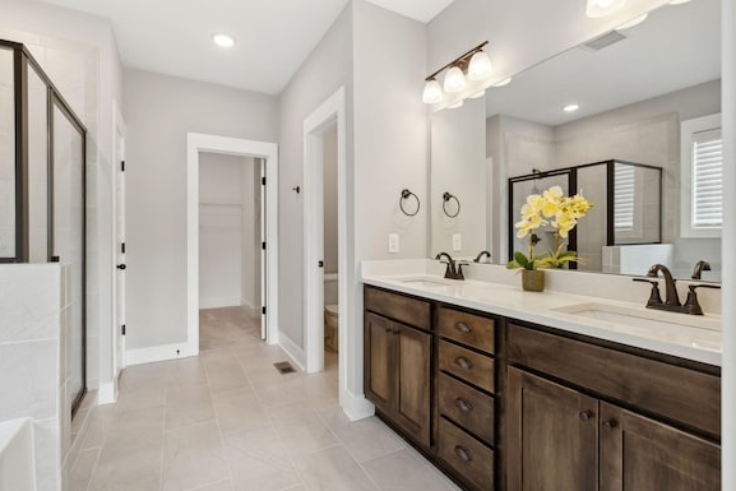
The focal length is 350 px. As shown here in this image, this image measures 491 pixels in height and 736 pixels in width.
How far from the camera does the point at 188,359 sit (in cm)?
320

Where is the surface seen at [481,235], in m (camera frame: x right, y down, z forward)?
(0.69, -0.06, 2.15)

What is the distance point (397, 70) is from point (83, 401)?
307cm

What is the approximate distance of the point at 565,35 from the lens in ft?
5.55

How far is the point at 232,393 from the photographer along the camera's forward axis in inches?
100

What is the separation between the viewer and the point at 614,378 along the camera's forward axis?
1044mm

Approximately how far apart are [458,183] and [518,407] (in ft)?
4.61

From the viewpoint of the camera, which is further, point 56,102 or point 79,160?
point 79,160

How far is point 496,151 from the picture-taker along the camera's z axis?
6.75 feet

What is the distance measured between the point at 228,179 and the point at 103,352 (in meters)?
3.66

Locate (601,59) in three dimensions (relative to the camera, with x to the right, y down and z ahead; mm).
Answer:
(1041, -836, 1593)

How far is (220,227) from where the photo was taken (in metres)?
5.55

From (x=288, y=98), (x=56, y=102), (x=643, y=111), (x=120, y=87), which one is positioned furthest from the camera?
(x=288, y=98)

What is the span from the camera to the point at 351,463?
1.81 metres

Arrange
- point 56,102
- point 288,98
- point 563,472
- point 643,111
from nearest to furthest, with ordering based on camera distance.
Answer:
1. point 563,472
2. point 643,111
3. point 56,102
4. point 288,98

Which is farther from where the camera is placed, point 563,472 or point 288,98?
point 288,98

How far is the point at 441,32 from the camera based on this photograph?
93.2 inches

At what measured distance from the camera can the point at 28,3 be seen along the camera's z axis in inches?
85.7

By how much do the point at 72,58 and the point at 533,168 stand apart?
10.2 feet

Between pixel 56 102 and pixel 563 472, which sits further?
pixel 56 102

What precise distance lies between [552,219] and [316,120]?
1.85 meters

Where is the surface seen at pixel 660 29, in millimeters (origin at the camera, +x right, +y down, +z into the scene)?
(1133, -841, 1393)

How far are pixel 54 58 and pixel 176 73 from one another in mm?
1022
